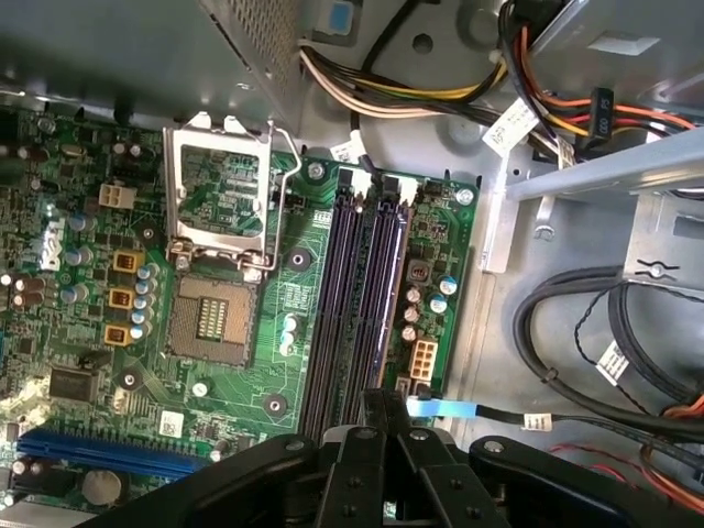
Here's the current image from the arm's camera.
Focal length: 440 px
Looking through the camera, pixel column 268, row 422 is about 22.1 centimeters away.
Relative to the camera, pixel column 536, row 222 sits at a depth of 20.6 centimeters.
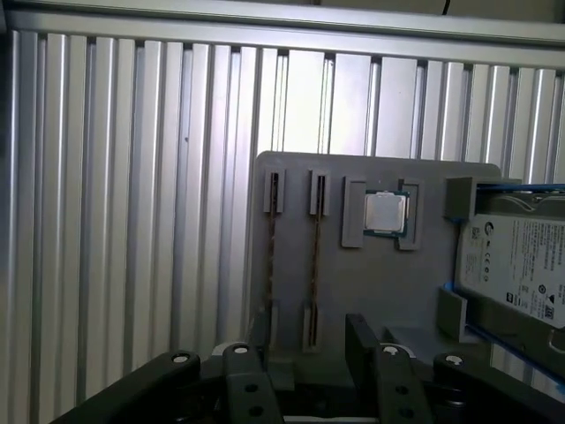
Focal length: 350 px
Looking through the camera, pixel column 498, row 102 is about 29.3 centimeters away.
Relative to the camera, pixel column 297, row 228 sits at a depth of 28.9 centimeters.
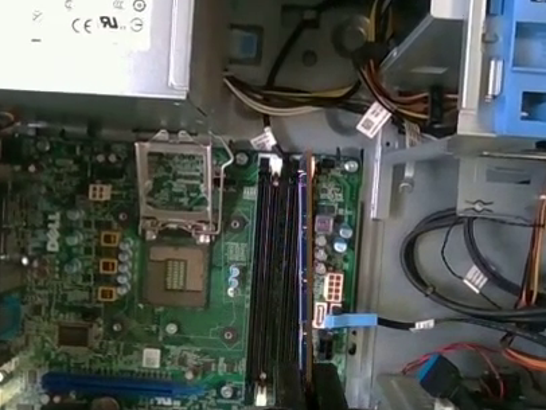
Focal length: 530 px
Looking through the camera, pixel column 31, row 66 is about 20.8 centimeters away.
Relative to the camera, pixel column 151, row 258 sits at a depth of 35.0 centimeters.
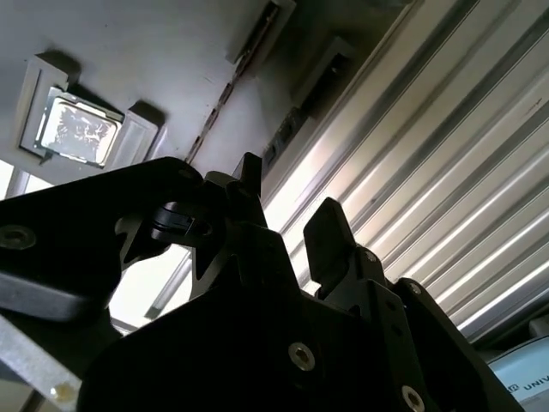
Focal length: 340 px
Looking through the camera, pixel column 473, row 191 is about 21.5 centimeters away.
Relative to the camera, pixel column 407, row 155 sits at a depth of 20.2 centimeters.
